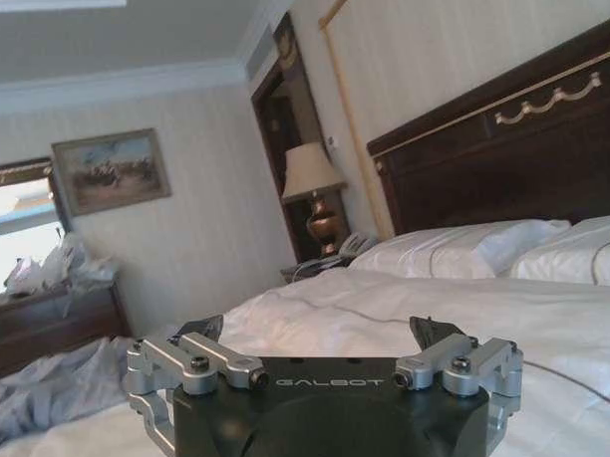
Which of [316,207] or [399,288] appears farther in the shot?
[316,207]

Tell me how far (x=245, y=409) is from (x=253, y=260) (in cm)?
361.2

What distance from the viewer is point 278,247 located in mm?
3776

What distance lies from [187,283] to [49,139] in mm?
1615

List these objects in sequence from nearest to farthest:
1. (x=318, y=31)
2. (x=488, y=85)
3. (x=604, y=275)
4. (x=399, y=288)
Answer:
(x=604, y=275)
(x=399, y=288)
(x=488, y=85)
(x=318, y=31)

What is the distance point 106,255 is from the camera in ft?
10.475

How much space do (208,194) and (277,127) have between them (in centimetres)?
91.1

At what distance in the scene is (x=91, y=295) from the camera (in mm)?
2701

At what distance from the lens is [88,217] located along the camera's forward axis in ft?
10.365

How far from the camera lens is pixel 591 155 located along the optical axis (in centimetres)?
118.6

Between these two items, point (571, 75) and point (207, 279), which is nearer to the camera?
point (571, 75)

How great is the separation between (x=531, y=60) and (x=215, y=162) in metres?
2.804

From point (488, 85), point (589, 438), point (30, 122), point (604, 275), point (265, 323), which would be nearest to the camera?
point (589, 438)

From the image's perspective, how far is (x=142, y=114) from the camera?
3.380m

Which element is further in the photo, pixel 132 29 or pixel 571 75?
pixel 132 29

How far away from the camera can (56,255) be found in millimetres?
2742

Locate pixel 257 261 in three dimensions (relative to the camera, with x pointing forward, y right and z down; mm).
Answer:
(3686, -448, 313)

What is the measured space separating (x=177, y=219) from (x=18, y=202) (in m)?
1.199

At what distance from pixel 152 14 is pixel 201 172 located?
1.319 m

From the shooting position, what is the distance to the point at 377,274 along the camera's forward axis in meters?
1.321

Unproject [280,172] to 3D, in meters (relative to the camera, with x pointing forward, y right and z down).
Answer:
(3.737, -0.234, -0.531)

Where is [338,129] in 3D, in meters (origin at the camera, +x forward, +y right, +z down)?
(2.511, 0.213, -0.631)

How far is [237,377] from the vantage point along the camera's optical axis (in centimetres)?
10.3
